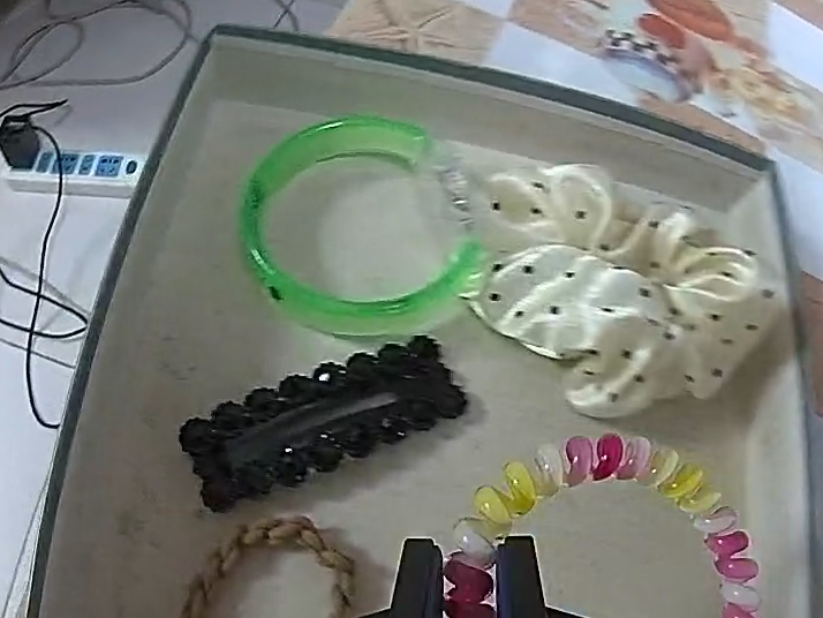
To grasp the cream scrunchie at (651, 309), the gripper must open about four inches.
Side to side, the width of the black hair clip at (262, 444) is about one inch.
Seen from the camera, the black hair clip at (262, 444) lies at a depth of seven inches.
The real-world length of the black hair clip at (262, 444) comes to approximately three inches.
